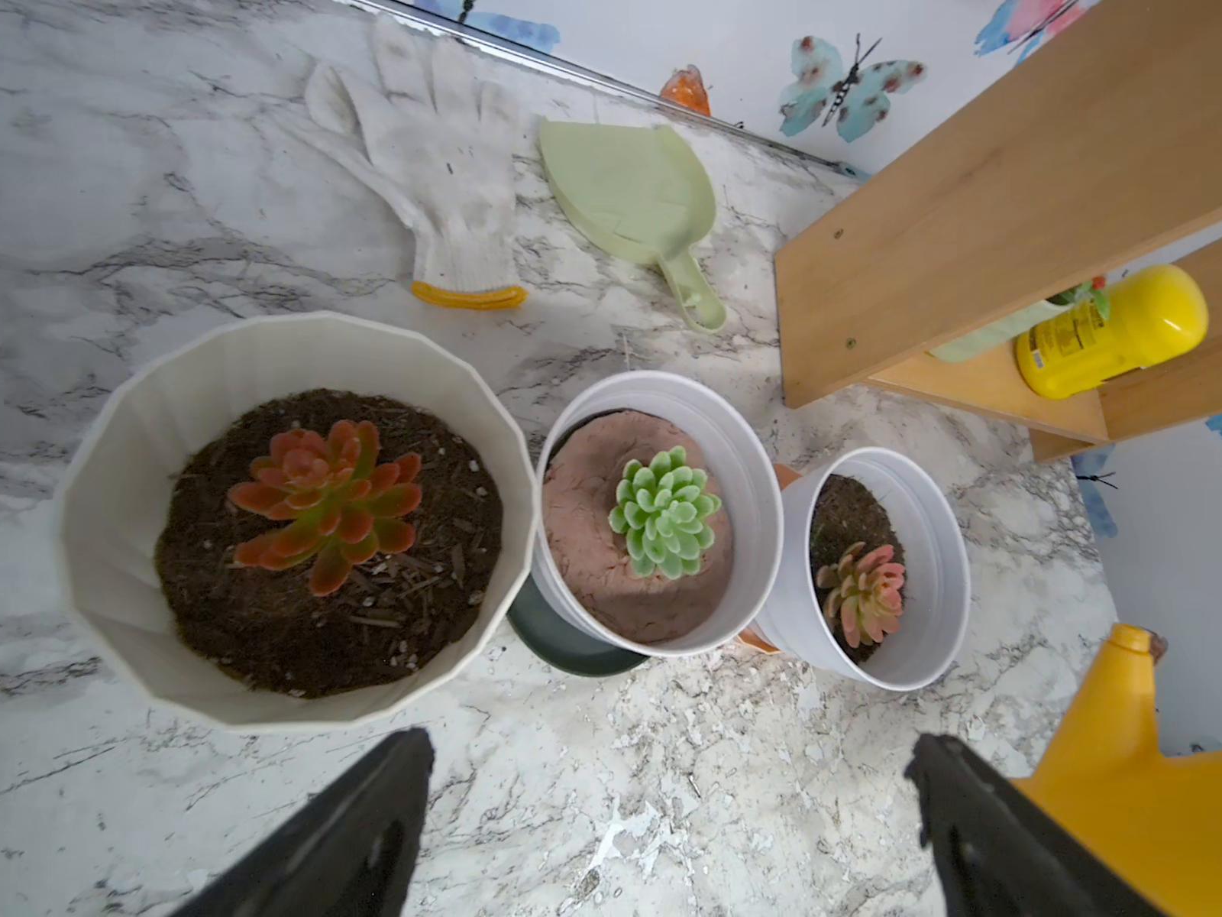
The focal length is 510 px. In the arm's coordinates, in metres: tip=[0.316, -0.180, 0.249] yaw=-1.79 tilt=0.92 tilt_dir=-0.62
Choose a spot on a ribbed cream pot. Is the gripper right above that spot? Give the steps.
Ribbed cream pot: pixel (112, 509)
Spot straight below the gripper: (484, 698)
Offset right in the picture ≈ -0.139 m
Offset up in the picture ≈ 0.061 m
Picture right, in the arm's axes = (cos(yaw), sin(yaw)) = (cos(-1.79), sin(-1.79)) = (-0.217, -0.976)
Picture up, in the arm's axes = (-sin(yaw), cos(yaw)) = (0.976, -0.217)
Move = offset right * picture right + offset up * picture up = -0.139 * (-0.217, -0.976) + 0.061 * (0.976, -0.217) = (0.090, 0.122) m
New position = tip + move = (0.316, -0.180) + (0.090, 0.122) = (0.406, -0.058) m
Distance to move = sqrt(0.090^2 + 0.122^2) = 0.152 m
Lined up (within 0.02 m)? 0.152 >= 0.02, so no
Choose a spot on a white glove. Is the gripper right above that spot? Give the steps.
White glove: pixel (439, 166)
Spot straight below the gripper: (484, 698)
Offset right in the picture ≈ -0.070 m
Offset up in the picture ≈ 0.320 m
Picture right, in the arm's axes = (cos(yaw), sin(yaw)) = (cos(-1.79), sin(-1.79)) = (-0.217, -0.976)
Picture up, in the arm's axes = (-sin(yaw), cos(yaw)) = (0.976, -0.217)
Move = offset right * picture right + offset up * picture up = -0.070 * (-0.217, -0.976) + 0.320 * (0.976, -0.217) = (0.328, -0.001) m
New position = tip + move = (0.316, -0.180) + (0.328, -0.001) = (0.644, -0.181) m
Distance to move = sqrt(0.328^2 + (-0.001)^2) = 0.328 m
Lined up (within 0.02 m)? 0.328 >= 0.02, so no
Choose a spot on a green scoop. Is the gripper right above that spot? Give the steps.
Green scoop: pixel (628, 199)
Spot straight below the gripper: (484, 698)
Offset right in the picture ≈ 0.070 m
Offset up in the picture ≈ 0.359 m
Picture right, in the arm's axes = (cos(yaw), sin(yaw)) = (cos(-1.79), sin(-1.79)) = (-0.217, -0.976)
Picture up, in the arm's axes = (-sin(yaw), cos(yaw)) = (0.976, -0.217)
Move = offset right * picture right + offset up * picture up = 0.070 * (-0.217, -0.976) + 0.359 * (0.976, -0.217) = (0.335, -0.146) m
New position = tip + move = (0.316, -0.180) + (0.335, -0.146) = (0.651, -0.326) m
Distance to move = sqrt(0.335^2 + (-0.146)^2) = 0.365 m
Lined up (within 0.02 m)? 0.365 >= 0.02, so no
